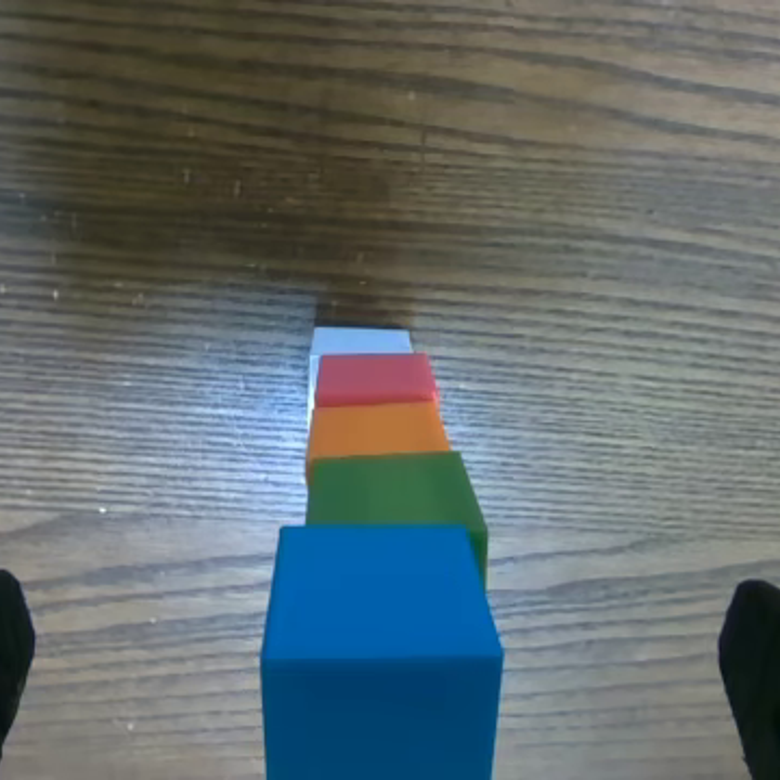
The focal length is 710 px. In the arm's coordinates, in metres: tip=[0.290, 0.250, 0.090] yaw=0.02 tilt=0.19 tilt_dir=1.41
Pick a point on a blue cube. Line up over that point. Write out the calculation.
Blue cube: pixel (382, 657)
Spot straight below the gripper: (373, 615)
Offset right in the image ≈ 0.001 m
Offset up in the image ≈ 0.002 m
Image right, in the arm's axes = (cos(yaw), sin(yaw)) = (cos(0.02), sin(0.02)) = (1.000, 0.020)
Image up, in the arm's axes = (-sin(yaw), cos(yaw)) = (-0.020, 1.000)
Move = offset right × image right + offset up × image up = 0.001 × (1.000, 0.020) + 0.002 × (-0.020, 1.000) = (0.001, 0.002) m
Goal = tip + move = (0.290, 0.250) + (0.001, 0.002) = (0.291, 0.252) m
Distance to move = √(0.001² + 0.002²) = 0.002 m
Already lined up (within 0.02 m)? 0.002 < 0.02, so yes
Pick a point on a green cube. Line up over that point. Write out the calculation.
Green cube: pixel (386, 488)
Spot straight below the gripper: (373, 615)
Offset right in the image ≈ 0.003 m
Offset up in the image ≈ 0.009 m
Image right, in the arm's axes = (cos(yaw), sin(yaw)) = (cos(0.02), sin(0.02)) = (1.000, 0.020)
Image up, in the arm's axes = (-sin(yaw), cos(yaw)) = (-0.020, 1.000)
Move = offset right × image right + offset up × image up = 0.003 × (1.000, 0.020) + 0.009 × (-0.020, 1.000) = (0.003, 0.009) m
Goal = tip + move = (0.290, 0.250) + (0.003, 0.009) = (0.293, 0.259) m
Distance to move = √(0.003² + 0.009²) = 0.009 m
Already lined up (within 0.02 m)? 0.009 < 0.02, so yes
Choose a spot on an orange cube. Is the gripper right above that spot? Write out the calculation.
Orange cube: pixel (391, 430)
Spot straight below the gripper: (373, 615)
Offset right in the image ≈ 0.004 m
Offset up in the image ≈ 0.012 m
Image right, in the arm's axes = (cos(yaw), sin(yaw)) = (cos(0.02), sin(0.02)) = (1.000, 0.020)
Image up, in the arm's axes = (-sin(yaw), cos(yaw)) = (-0.020, 1.000)
Move = offset right × image right + offset up × image up = 0.004 × (1.000, 0.020) + 0.012 × (-0.020, 1.000) = (0.004, 0.012) m
Goal = tip + move = (0.290, 0.250) + (0.004, 0.012) = (0.294, 0.262) m
Distance to move = √(0.004² + 0.012²) = 0.013 m
Lined up (within 0.02 m)? 0.013 < 0.02, so yes
